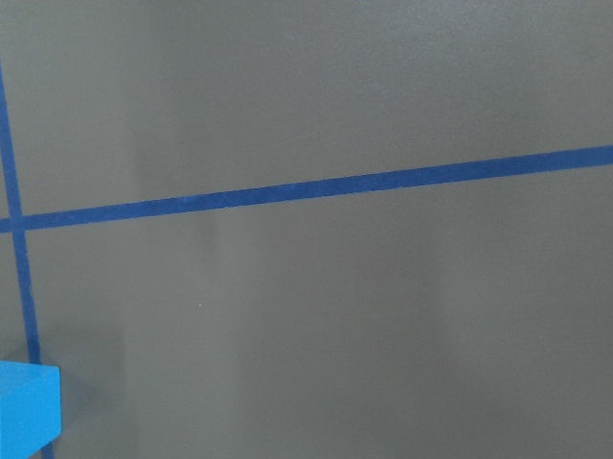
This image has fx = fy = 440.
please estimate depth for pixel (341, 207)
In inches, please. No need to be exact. It's 10in away.
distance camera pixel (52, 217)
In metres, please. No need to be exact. That's 0.30m.
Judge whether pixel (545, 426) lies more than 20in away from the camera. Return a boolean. False
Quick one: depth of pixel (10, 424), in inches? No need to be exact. 10in.
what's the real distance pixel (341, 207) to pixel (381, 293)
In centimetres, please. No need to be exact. 6cm or so.
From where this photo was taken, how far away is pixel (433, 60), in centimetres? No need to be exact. Roughly 25cm.
